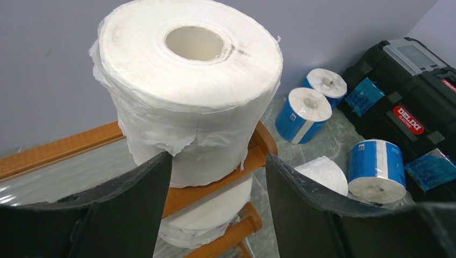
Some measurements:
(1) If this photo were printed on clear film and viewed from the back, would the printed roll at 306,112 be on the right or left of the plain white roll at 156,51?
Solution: left
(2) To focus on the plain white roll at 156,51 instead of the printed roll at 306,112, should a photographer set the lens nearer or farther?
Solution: nearer
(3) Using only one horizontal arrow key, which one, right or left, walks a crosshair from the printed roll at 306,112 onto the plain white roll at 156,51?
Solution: left
